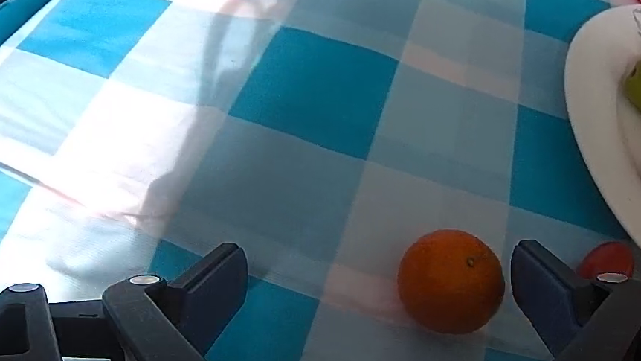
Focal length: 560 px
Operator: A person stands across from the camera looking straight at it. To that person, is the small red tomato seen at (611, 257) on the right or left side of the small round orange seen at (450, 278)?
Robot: Left.
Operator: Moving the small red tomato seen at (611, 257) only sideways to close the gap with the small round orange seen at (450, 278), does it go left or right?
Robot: Left.
